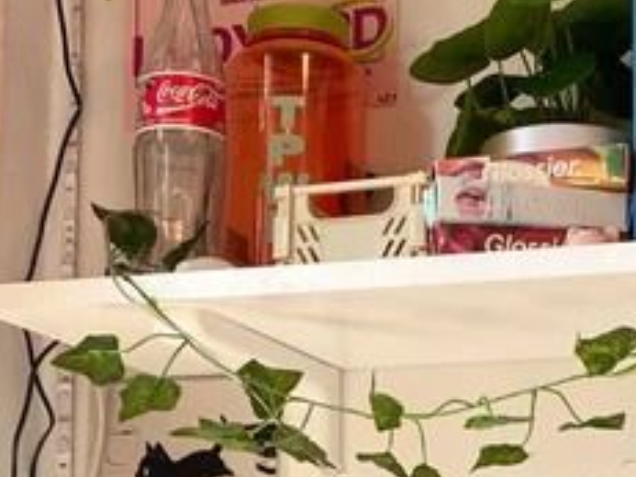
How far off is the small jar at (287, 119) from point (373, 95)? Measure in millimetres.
Roughly 77 mm.
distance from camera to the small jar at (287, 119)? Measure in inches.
It's 47.0 in away.
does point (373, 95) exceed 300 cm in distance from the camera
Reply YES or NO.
NO
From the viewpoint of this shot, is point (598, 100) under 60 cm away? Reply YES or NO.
NO
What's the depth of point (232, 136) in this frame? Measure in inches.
Maybe 47.8 in.
